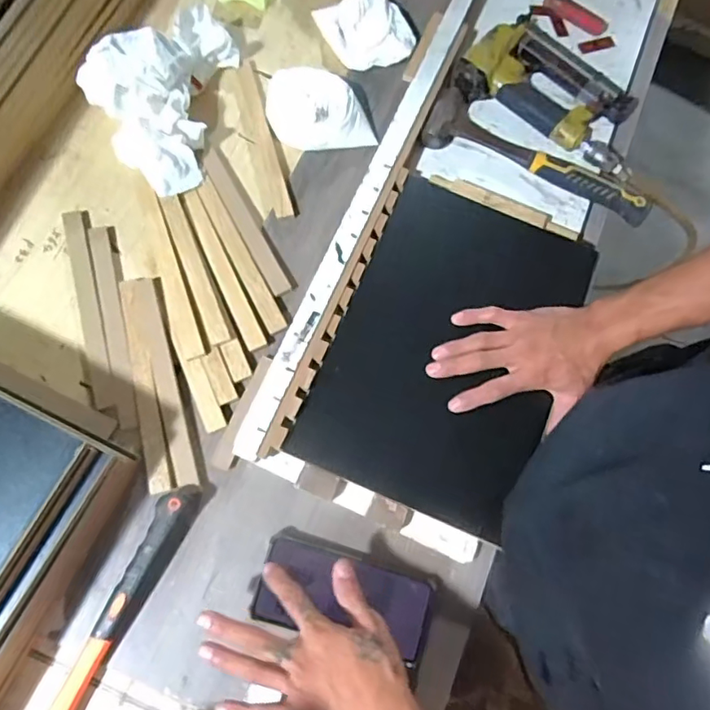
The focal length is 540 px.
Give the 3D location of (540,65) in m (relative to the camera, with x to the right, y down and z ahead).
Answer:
(0.230, -0.360, 0.665)

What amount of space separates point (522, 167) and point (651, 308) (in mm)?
252

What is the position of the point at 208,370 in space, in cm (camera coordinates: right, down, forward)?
(-15.0, 1.5, 55.0)

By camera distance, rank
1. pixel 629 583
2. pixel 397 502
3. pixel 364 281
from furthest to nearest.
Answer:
pixel 364 281 > pixel 397 502 > pixel 629 583

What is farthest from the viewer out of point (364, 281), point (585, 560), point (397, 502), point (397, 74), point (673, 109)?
point (673, 109)

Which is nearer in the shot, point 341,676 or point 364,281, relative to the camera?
point 341,676

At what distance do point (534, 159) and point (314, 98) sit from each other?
267 mm

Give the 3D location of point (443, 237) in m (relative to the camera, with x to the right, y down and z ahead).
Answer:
(0.098, -0.130, 0.593)

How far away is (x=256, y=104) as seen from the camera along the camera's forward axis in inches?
25.71

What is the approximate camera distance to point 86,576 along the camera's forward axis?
20.01 inches

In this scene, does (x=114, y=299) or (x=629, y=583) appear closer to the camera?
(x=629, y=583)

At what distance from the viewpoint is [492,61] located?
63.2 cm

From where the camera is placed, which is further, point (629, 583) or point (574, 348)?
point (574, 348)

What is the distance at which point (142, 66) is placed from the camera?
0.58 metres

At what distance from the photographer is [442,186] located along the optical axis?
62.1cm

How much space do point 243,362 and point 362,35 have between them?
1.464 feet

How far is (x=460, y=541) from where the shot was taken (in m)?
0.52

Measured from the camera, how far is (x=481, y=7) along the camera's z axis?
0.69m

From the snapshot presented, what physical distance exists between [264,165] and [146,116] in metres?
0.14

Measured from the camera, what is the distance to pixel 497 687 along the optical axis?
1139 millimetres

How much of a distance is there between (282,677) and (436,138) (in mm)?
567

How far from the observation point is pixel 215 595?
50.2 cm

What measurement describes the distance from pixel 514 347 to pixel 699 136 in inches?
61.52
